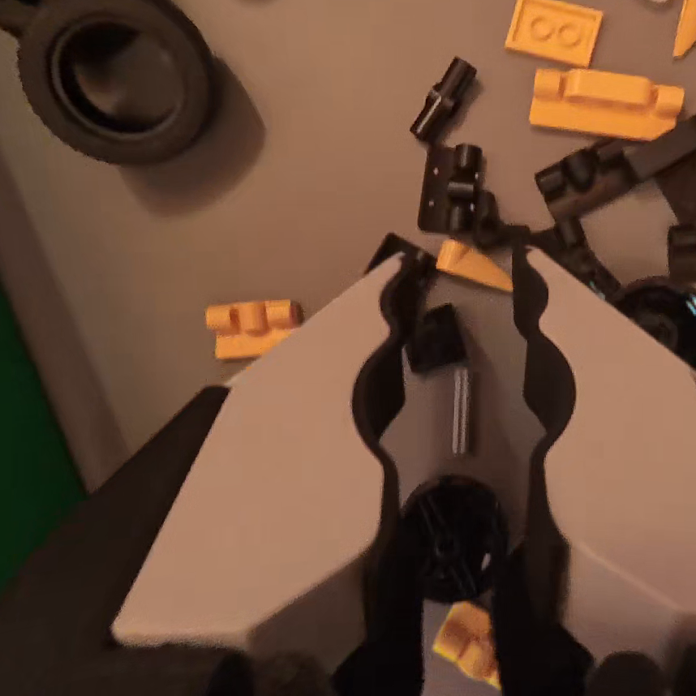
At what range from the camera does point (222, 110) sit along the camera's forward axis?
0.645ft

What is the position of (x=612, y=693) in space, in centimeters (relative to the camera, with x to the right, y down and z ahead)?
(2.4, 3.1, 5.6)

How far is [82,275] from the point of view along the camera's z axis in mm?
208

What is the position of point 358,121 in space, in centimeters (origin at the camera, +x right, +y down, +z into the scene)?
(0.5, -6.5, 18.7)

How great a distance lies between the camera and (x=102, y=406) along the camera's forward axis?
208mm

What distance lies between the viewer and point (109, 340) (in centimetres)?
20.7

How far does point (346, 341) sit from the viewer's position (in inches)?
4.16

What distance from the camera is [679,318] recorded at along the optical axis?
6.08 inches

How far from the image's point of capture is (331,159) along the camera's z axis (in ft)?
0.620

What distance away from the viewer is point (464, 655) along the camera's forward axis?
0.176 metres

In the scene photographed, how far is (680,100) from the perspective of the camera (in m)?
0.156
